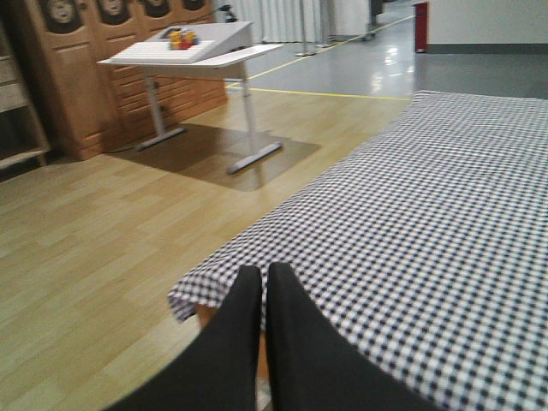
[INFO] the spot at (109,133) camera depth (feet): 11
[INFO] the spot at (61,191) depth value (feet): 9
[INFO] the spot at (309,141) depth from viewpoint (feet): 10
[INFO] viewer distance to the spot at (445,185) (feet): 4
